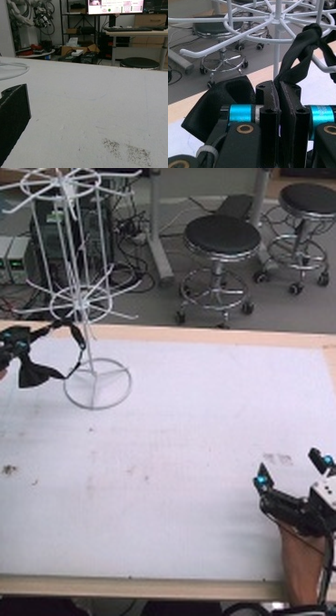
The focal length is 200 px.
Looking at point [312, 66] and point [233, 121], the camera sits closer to point [233, 121].
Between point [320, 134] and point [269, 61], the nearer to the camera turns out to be point [320, 134].
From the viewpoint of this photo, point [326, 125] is 7cm away.
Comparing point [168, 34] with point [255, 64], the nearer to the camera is point [255, 64].
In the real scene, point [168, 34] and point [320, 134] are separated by 240cm, point to point.
